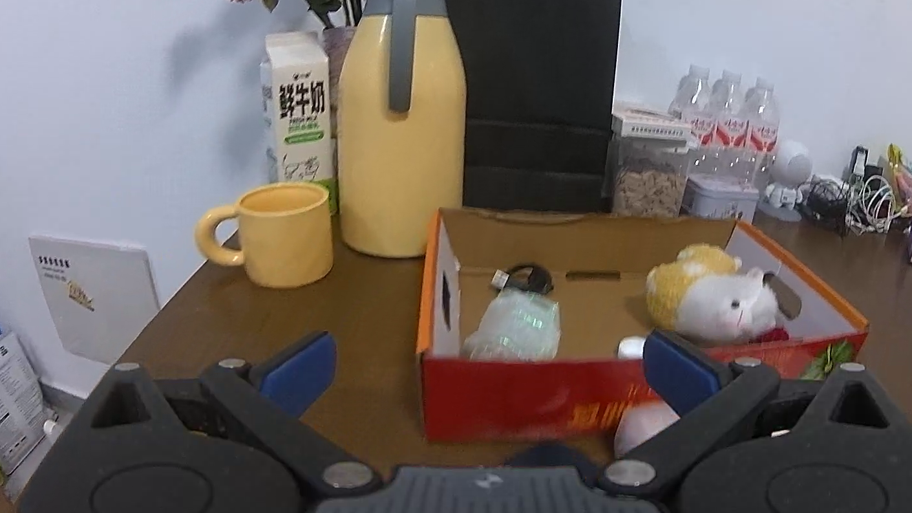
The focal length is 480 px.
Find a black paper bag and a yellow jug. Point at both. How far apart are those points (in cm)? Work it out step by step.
Black paper bag: at (538, 86), depth ≈ 59.2 cm
Yellow jug: at (400, 132), depth ≈ 45.6 cm
Offset across the image ≈ 16.9 cm
Depth offset = 59.2 - 45.6 = 13.6 cm
Total distance = √(offset across the image² + depth offset²) = √(16.9² + 13.6²) = 21.7 cm
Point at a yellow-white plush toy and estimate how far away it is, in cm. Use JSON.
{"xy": [719, 293], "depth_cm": 33.7}
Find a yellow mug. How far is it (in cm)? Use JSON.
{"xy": [279, 231], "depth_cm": 40.7}
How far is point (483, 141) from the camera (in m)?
0.615
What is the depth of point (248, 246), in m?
0.414
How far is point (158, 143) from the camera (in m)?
0.704
